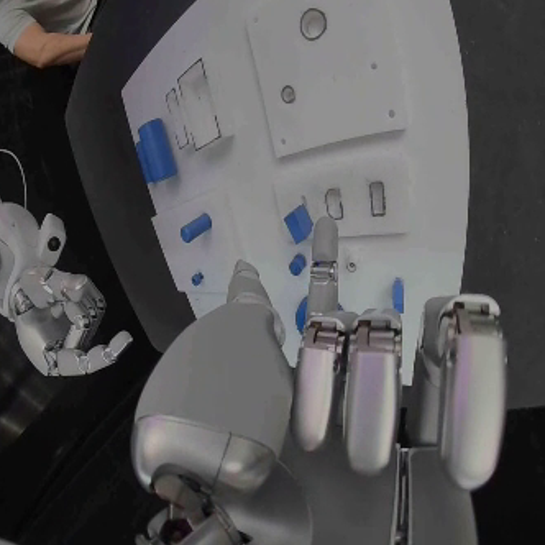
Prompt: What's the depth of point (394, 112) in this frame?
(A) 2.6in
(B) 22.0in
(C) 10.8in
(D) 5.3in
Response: D

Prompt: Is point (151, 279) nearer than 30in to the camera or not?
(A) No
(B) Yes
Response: B

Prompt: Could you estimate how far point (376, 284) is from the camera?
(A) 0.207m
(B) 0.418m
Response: A

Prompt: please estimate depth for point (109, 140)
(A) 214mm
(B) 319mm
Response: B

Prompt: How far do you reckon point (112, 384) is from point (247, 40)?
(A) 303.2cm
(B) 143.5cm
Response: B

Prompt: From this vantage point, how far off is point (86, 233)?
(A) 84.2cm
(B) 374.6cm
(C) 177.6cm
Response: A

